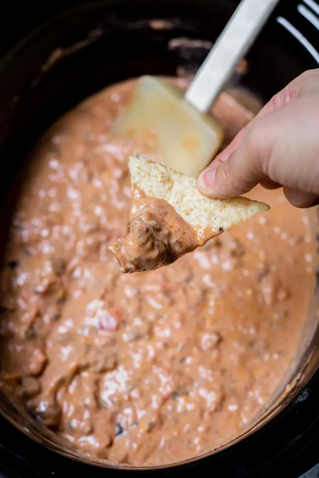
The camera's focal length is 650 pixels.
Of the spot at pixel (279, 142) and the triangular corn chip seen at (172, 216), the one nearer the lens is the spot at pixel (279, 142).
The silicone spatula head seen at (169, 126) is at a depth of three hundred eighty-seven millimetres.
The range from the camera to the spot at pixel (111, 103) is four hundred twenty-six millimetres.
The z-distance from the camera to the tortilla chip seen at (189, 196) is two hundred eighty-nine millimetres.
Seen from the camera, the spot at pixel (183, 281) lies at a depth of three hundred sixty-four millimetres.
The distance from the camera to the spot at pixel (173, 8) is three hundred ninety-one millimetres.
